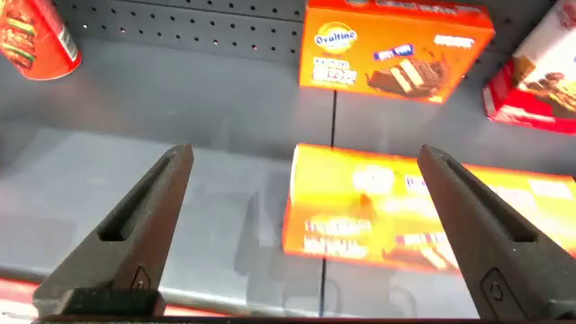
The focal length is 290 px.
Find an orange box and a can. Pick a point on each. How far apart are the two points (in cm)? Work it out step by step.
Orange box: pixel (392, 49), depth ≈ 34.2 cm
Can: pixel (39, 48), depth ≈ 35.2 cm
Difference in the image plane ≈ 42.4 cm
Depth difference = 35.2 - 34.2 = 1.0 cm
Distance = √(difference in the image plane² + depth difference²) = √(42.4² + 1.0²) = 42.4 cm
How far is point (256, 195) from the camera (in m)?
0.299
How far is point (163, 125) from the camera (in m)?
0.347
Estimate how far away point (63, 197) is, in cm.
28.8
